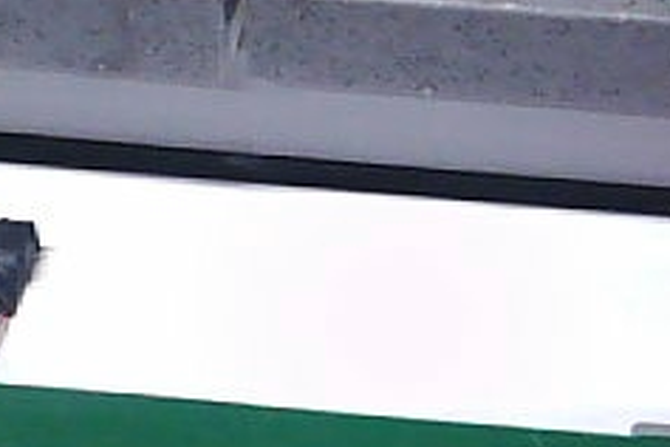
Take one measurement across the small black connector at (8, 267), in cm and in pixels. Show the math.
True span ≈ 3.6 cm
Edges: (8, 222), (8, 315)
Span in pixels = 315 - 222 = 93 px
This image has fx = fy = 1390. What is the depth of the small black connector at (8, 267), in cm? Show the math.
Distance = focal length × true span / span in pixels = 1390 × 3.6 / 93 = 53.8 cm
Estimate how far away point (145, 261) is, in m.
0.534
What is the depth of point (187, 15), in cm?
49.7
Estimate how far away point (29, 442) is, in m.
0.382
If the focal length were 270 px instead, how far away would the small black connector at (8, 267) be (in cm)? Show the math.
Distance = focal length × true span / span in pixels = 270 × 3.6 / 93 = 10.5 cm
